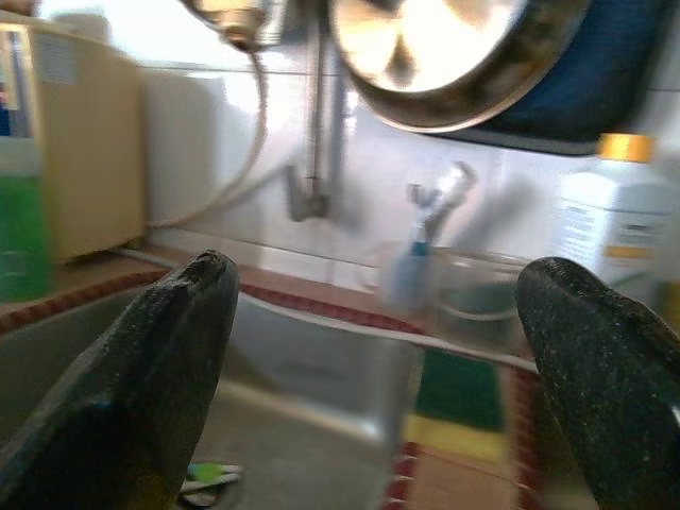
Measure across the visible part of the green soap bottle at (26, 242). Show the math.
Actual size: about 16.7 cm
Edge pixels: (26, 138), (26, 300)
Size in the image = 300 - 138 = 162 px
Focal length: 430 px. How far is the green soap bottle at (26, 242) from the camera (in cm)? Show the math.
Distance from the camera = focal length * actual size / size in the image = 430 * 16.7 / 162 = 44.3 cm
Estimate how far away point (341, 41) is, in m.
0.457
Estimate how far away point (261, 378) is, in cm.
54.4
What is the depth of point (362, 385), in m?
0.491
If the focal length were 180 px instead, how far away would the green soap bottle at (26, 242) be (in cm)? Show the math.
Distance from the camera = focal length * actual size / size in the image = 180 * 16.7 / 162 = 18.6 cm
